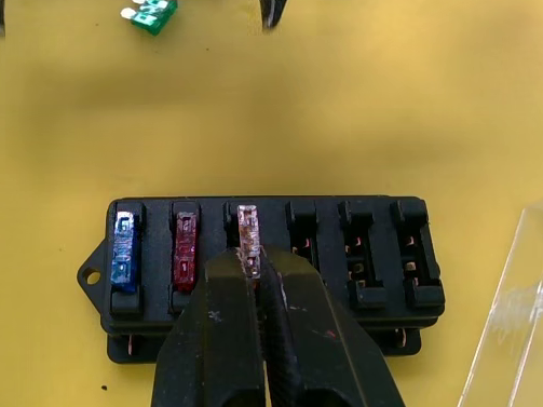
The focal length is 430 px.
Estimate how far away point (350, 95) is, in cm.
16.2
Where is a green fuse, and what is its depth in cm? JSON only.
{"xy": [155, 9], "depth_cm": 16.8}
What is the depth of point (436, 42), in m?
0.173
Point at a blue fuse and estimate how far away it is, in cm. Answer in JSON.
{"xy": [124, 255], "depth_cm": 11.4}
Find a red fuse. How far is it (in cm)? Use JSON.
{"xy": [187, 231], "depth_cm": 11.9}
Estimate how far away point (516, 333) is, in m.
0.133
